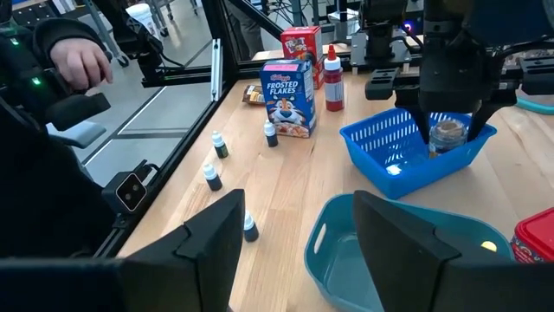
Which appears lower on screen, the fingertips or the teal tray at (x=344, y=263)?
the teal tray at (x=344, y=263)
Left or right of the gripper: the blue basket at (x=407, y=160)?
right
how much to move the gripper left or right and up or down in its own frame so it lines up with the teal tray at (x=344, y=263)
62 mm right; 155 mm down
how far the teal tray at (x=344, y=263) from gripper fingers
218 mm
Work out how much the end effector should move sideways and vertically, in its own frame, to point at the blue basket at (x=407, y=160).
175 mm right; 92 mm down
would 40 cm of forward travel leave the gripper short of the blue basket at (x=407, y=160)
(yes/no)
no
